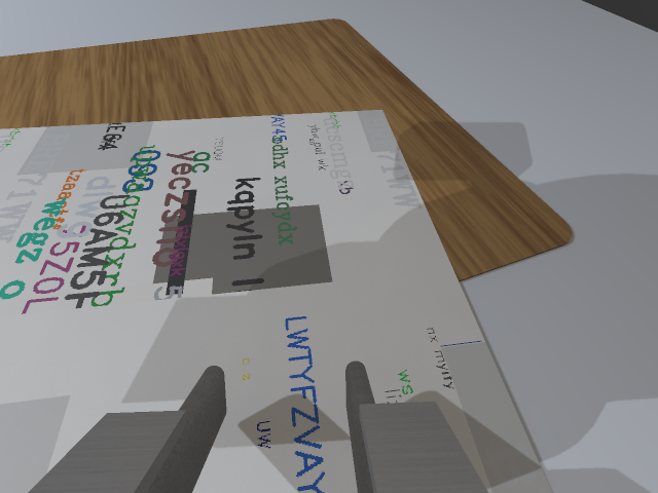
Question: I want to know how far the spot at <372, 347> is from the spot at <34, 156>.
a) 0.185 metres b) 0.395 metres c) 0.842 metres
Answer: a

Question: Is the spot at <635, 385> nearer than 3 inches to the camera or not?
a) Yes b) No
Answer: b

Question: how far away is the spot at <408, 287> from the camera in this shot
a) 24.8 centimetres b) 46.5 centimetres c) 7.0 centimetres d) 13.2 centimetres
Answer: d

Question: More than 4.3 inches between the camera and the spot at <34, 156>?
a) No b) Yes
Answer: b

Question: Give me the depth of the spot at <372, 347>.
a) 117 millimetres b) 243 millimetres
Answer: a

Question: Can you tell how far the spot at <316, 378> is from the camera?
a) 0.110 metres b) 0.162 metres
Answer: a

